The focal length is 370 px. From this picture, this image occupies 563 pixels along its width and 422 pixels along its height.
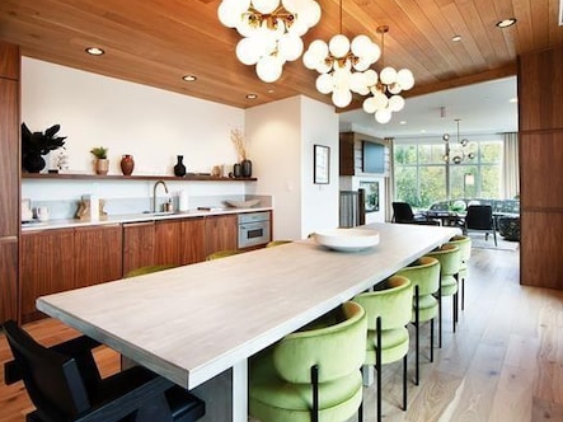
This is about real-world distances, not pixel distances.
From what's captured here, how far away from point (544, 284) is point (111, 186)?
518 cm

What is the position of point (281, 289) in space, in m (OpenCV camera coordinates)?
(0.00, 0.33, 1.54)

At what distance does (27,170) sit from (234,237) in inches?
101

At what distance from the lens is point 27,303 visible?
10.2 ft

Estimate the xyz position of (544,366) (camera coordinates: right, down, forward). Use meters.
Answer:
(1.73, 1.03, 2.49)

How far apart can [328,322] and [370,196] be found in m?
8.23

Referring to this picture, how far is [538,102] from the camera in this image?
13.6ft

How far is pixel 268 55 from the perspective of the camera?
2.15 m

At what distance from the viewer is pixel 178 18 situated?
2.93m

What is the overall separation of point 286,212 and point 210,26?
305 cm

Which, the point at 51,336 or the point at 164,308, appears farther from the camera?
the point at 51,336

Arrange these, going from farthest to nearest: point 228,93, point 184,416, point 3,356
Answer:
point 228,93 > point 3,356 > point 184,416

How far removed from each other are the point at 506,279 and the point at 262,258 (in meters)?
3.94

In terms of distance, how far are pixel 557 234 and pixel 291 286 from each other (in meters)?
3.96

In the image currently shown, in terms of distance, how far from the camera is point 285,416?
50.3 inches

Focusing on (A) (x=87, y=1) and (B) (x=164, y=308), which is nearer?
(B) (x=164, y=308)

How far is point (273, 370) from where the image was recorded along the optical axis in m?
1.44

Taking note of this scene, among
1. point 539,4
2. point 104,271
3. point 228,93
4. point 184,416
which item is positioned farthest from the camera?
point 228,93

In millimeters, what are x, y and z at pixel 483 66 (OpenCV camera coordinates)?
(2469, -1769, 4607)

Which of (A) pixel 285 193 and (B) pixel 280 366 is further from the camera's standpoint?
(A) pixel 285 193

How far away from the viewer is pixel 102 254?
3592 mm

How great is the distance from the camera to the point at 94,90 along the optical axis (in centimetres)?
416

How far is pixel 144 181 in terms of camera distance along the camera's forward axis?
185 inches
